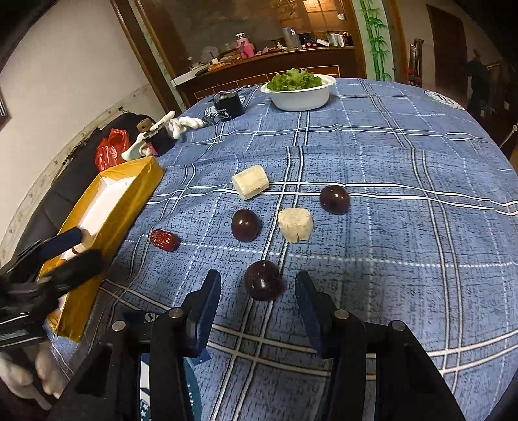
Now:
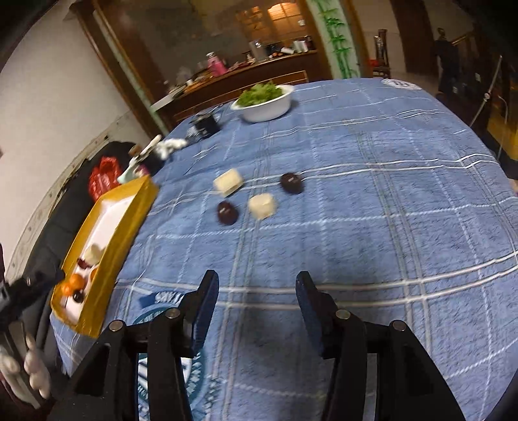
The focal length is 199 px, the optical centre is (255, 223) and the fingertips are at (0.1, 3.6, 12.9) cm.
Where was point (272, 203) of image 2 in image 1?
[309, 224]
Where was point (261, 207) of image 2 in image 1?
[294, 227]
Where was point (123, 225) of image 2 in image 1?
[118, 211]
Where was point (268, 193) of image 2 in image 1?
[304, 208]
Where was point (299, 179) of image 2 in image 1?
[346, 196]
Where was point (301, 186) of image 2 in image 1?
[347, 205]
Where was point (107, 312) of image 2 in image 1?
[90, 317]
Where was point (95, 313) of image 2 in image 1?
[78, 315]
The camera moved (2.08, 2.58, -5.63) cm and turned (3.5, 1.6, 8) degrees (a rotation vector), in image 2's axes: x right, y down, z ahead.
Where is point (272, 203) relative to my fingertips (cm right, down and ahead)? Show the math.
Same point in image 1: (309, 224)
Lens distortion: small
With the camera's turn undone = (309, 224) rotated by (-3.5, -1.6, -8) degrees = (304, 229)
Disparity in x = 304 - 272 = 32 px
Pixels from centre = 304 - 255 = 49 px
Depth = (focal length * move right - pixels from centre * move ahead) / disparity = (199 * 2.08 - 49 * (-5.63)) / 32 = (413.92 - (-275.87)) / 32 = 689.79 / 32 = 21.6 cm
Right of the camera = (x - centre x) * depth / focal length = (272 - 255) * 21.6 / 199 = 1.8 cm
Down from the camera = (y - centre y) * depth / focal length = (203 - 223) * 21.6 / 199 = -2.2 cm
Offset = (right, down, depth) - fingertips = (1.8, -2.2, 21.6) - (0.1, 3.6, 12.9) = (1.7, -5.8, 8.7) cm
If I closed now, would that point be between the fingertips? no
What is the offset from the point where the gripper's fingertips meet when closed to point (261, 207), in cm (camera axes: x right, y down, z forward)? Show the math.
Same point in image 1: (294, 227)
Lens distortion: small
With the camera's turn undone = (294, 227) rotated by (-3.5, -1.6, -8) degrees = (289, 234)
Disparity in x = 289 - 261 = 28 px
Pixels from centre = 289 - 255 = 34 px
Depth = (focal length * move right - pixels from centre * move ahead) / disparity = (199 * 2.08 - 34 * (-5.63)) / 28 = (413.92 - (-191.42)) / 28 = 605.34 / 28 = 21.6 cm
Right of the camera = (x - centre x) * depth / focal length = (261 - 255) * 21.6 / 199 = 0.7 cm
Down from the camera = (y - centre y) * depth / focal length = (207 - 223) * 21.6 / 199 = -1.7 cm
Offset = (right, down, depth) - fingertips = (0.7, -1.7, 21.6) - (0.1, 3.6, 12.9) = (0.6, -5.3, 8.7) cm
If I closed now, would that point be between the fingertips? no
